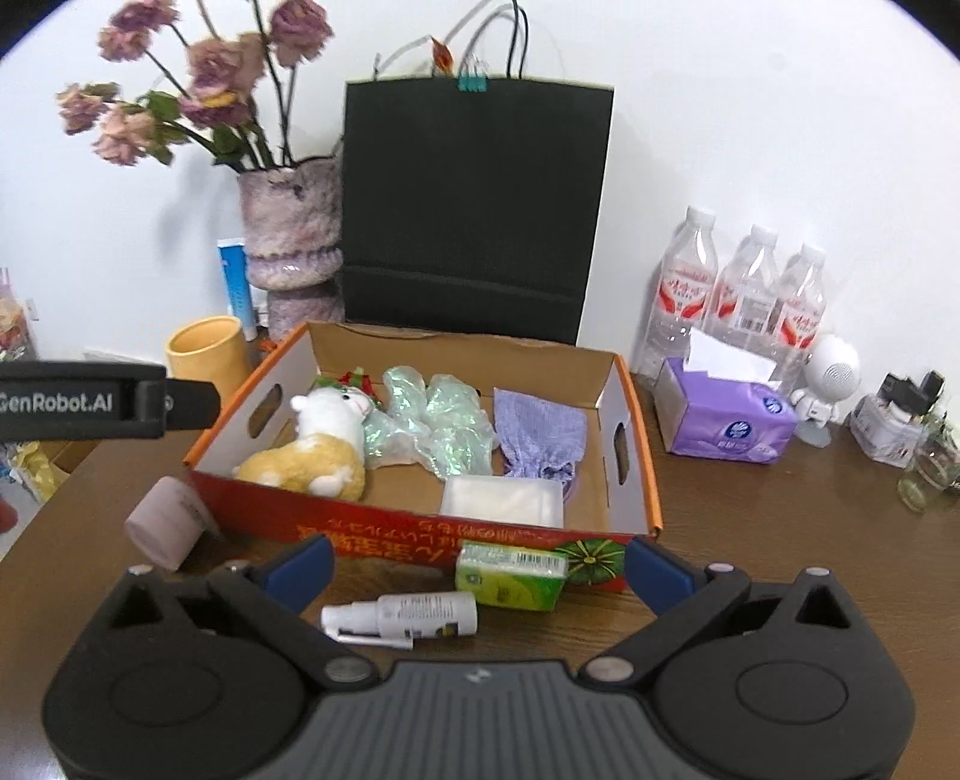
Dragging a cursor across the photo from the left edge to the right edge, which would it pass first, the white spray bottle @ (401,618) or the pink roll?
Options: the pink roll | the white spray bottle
the pink roll
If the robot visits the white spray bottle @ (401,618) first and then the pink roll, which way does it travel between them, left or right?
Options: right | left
left
